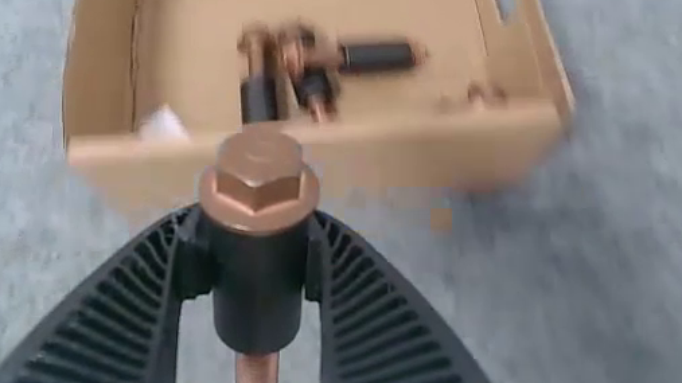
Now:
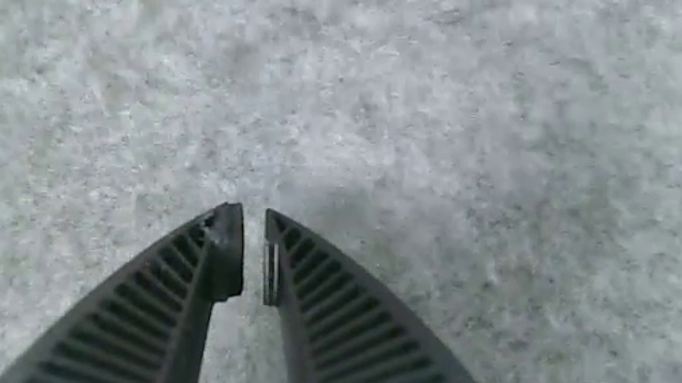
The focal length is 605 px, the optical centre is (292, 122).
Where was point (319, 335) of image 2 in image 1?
on the gripper
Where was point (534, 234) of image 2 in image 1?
out of view
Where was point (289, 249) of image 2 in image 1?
on the gripper
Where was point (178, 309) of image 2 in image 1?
on the gripper
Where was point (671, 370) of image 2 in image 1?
out of view
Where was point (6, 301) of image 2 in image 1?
out of view
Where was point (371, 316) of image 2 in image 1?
on the gripper
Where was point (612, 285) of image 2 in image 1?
out of view
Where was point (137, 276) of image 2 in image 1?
on the gripper
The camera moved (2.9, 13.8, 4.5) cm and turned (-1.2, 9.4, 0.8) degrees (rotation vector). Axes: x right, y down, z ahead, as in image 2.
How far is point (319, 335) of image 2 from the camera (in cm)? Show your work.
Same point in image 1: it moves with the camera, so can't triangulate
Depth ≈ 9.5 cm
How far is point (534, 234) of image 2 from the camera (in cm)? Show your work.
Same point in image 1: out of view, so can't triangulate
Depth ≈ 17.5 cm
